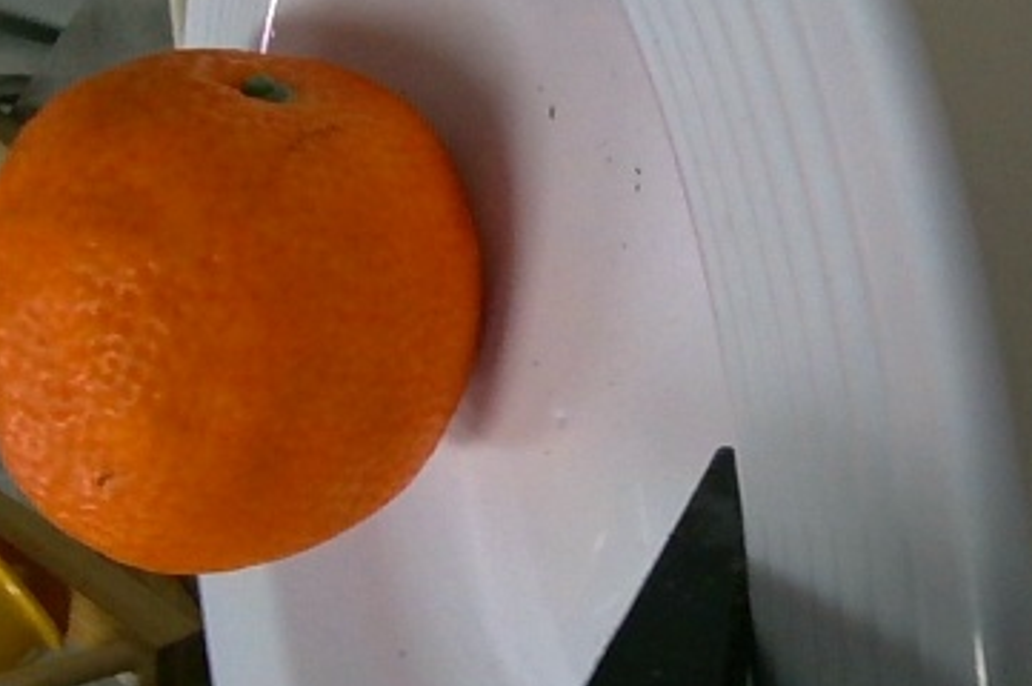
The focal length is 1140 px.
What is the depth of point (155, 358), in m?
0.132
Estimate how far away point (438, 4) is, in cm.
16.5
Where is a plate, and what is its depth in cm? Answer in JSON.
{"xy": [693, 95], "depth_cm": 8.0}
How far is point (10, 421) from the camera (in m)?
0.136
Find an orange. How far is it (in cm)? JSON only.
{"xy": [227, 310], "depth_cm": 13.4}
